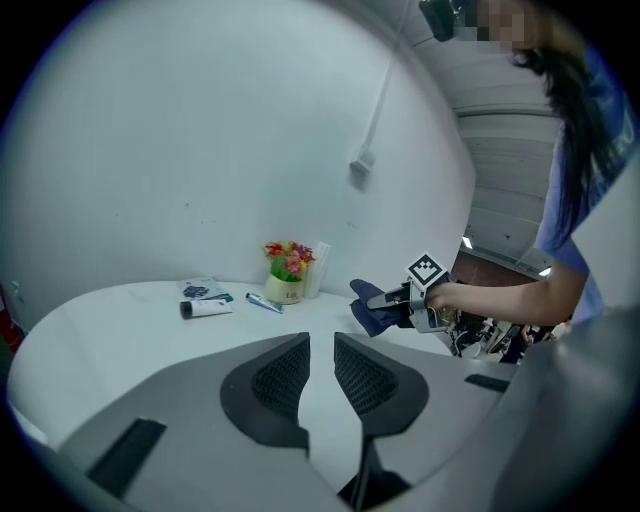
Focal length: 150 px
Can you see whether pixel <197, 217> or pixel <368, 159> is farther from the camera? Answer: pixel <368, 159>
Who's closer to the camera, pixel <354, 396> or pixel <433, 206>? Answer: pixel <354, 396>
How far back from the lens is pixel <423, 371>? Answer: about 5.3 cm
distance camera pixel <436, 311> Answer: about 26.0 cm
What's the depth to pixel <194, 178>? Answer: about 32.3 cm
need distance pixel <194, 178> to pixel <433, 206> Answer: about 134.3 cm
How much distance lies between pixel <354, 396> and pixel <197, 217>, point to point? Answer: about 52.6 cm
